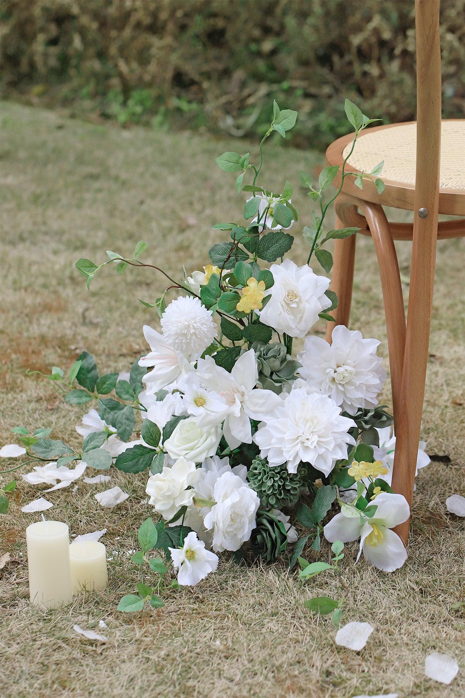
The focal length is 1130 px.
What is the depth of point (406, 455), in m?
1.48
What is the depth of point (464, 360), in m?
2.18
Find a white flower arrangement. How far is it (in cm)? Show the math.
Location: (234, 415)
Opposite edges: (213, 570), (276, 105)
Size in the image = sqrt((276 - 213)^2 + (570 - 105)^2) = 469 px
True size ≈ 62.1 cm
Distance = focal length * true size / size in the image = 1130 * 62.1 / 469 = 149.6 cm
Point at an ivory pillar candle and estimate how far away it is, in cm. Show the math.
Location: (49, 563)
Opposite edges: (46, 520), (52, 607)
Size in the image = sqrt((52 - 46)^2 + (607 - 520)^2) = 87 px
True size ≈ 10.8 cm
Distance = focal length * true size / size in the image = 1130 * 10.8 / 87 = 140.3 cm
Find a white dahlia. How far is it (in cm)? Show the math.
Location: (305, 432)
Opposite edges: (254, 439), (354, 425)
Size in the image = sqrt((354 - 254)^2 + (439 - 425)^2) = 101 px
True size ≈ 13.0 cm
Distance = focal length * true size / size in the image = 1130 * 13.0 / 101 = 145.4 cm
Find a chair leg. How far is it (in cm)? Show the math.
Location: (341, 279)
Opposite edges: (330, 341), (343, 223)
Size in the image = sqrt((343 - 330)^2 + (341 - 223)^2) = 119 px
True size ≈ 17.8 cm
Distance = focal length * true size / size in the image = 1130 * 17.8 / 119 = 169.0 cm
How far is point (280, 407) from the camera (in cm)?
147.1
